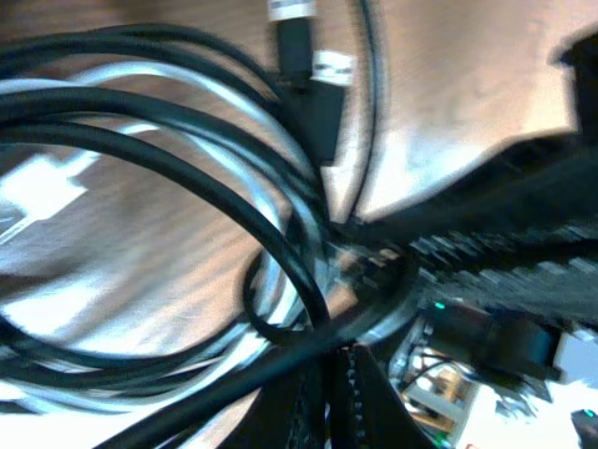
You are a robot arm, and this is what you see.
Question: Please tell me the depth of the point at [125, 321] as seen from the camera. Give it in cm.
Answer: 16.4 centimetres from the camera.

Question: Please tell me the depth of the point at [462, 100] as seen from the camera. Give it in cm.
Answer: 43.9 centimetres from the camera.

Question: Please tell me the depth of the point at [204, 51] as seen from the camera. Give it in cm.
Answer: 14.8 centimetres from the camera.

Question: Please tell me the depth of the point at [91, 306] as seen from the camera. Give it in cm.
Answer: 15.1 centimetres from the camera.

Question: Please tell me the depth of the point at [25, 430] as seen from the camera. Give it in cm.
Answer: 14.5 centimetres from the camera.

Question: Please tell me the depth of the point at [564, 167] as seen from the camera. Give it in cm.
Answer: 8.5 centimetres from the camera.

